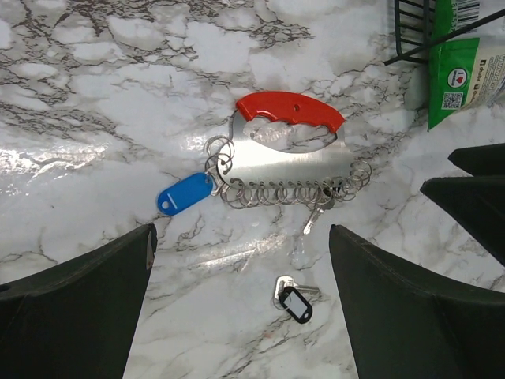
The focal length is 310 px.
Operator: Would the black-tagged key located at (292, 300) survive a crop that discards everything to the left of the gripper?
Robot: yes
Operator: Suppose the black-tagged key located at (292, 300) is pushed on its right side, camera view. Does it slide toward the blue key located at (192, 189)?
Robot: yes
